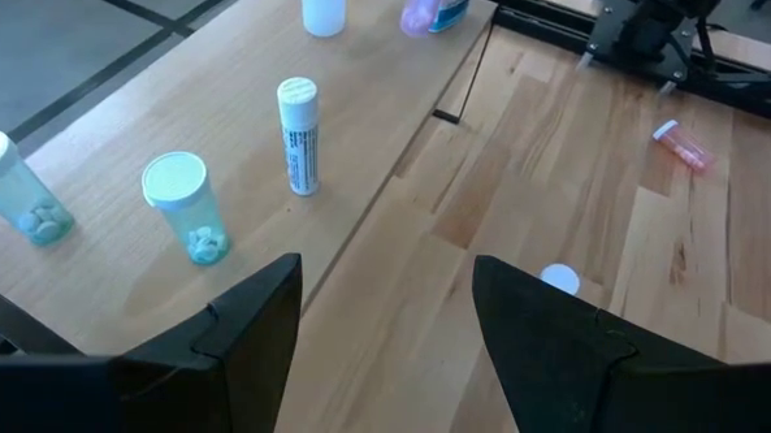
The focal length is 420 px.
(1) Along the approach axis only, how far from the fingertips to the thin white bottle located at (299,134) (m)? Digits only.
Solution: 0.106
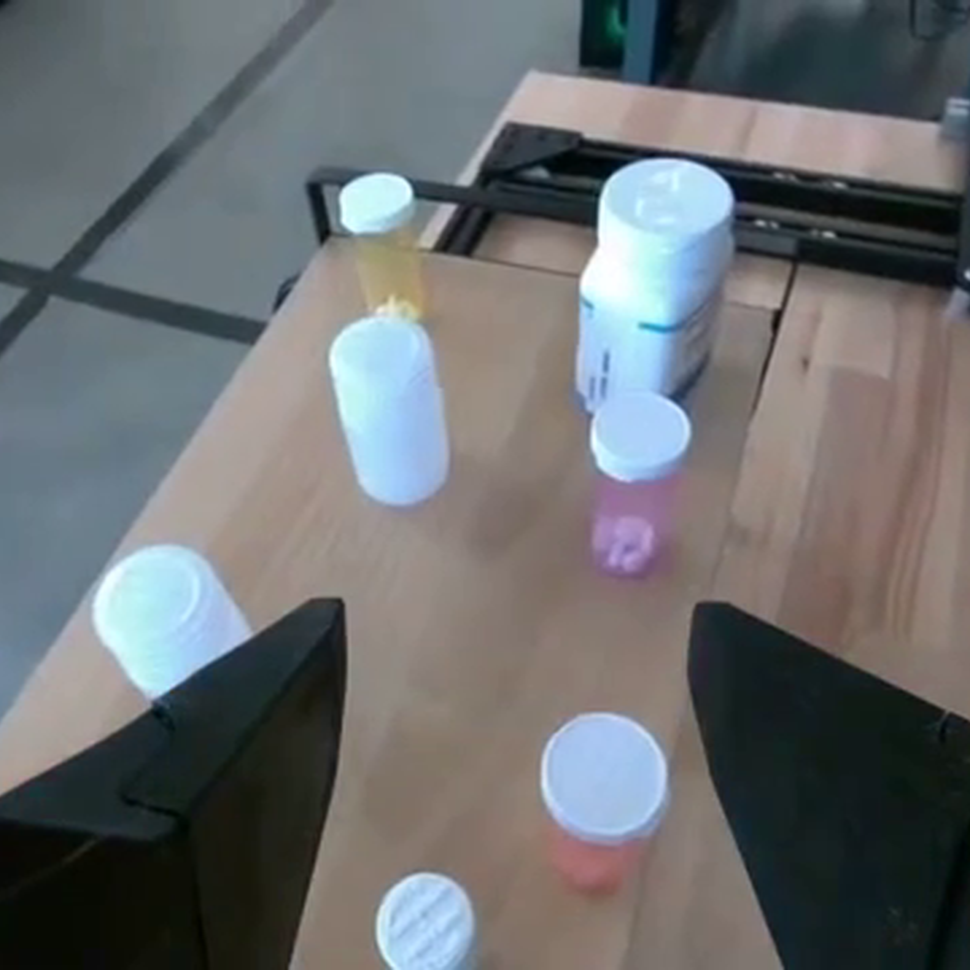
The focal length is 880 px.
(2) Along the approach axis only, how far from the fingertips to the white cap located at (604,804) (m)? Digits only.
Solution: 0.051
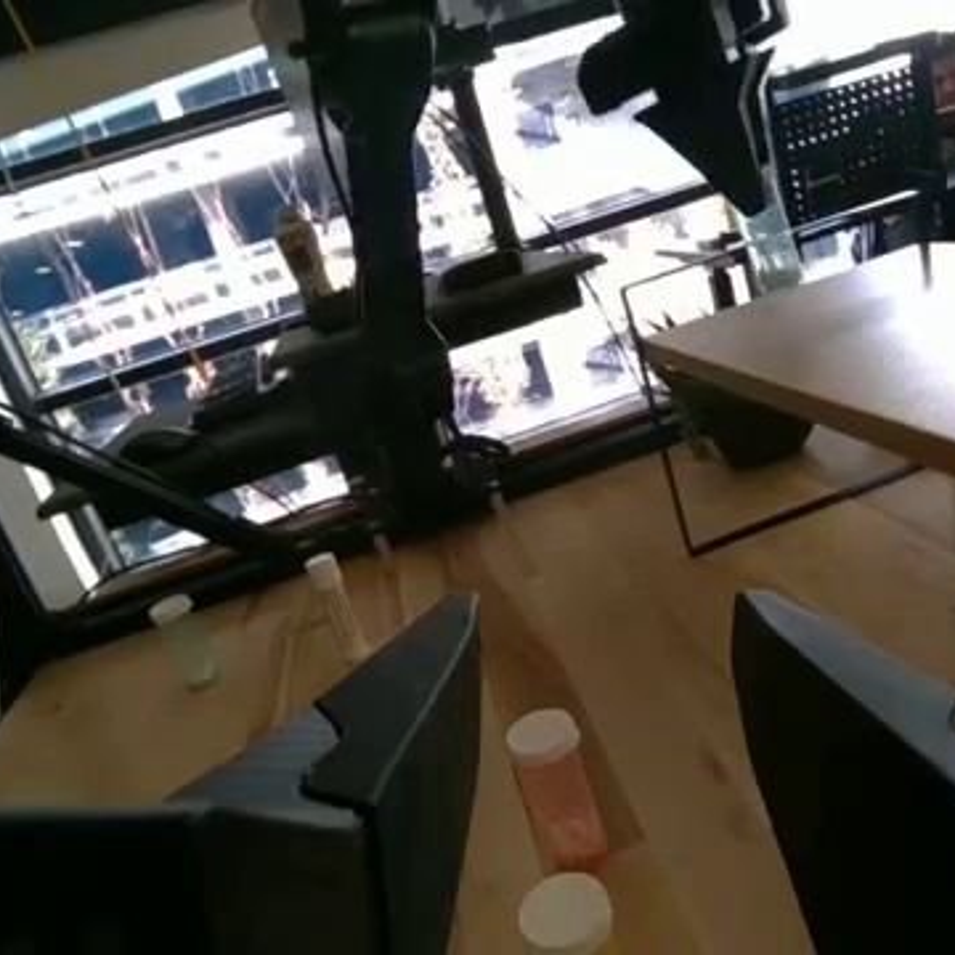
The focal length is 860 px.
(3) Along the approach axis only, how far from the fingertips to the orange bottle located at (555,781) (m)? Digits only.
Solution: 0.168
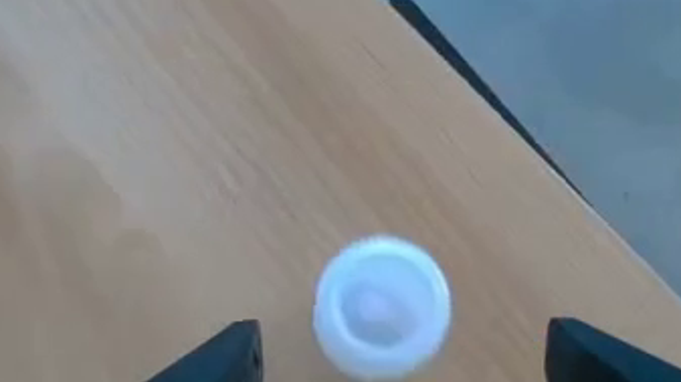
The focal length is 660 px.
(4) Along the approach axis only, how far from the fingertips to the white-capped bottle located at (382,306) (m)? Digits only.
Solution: 0.040
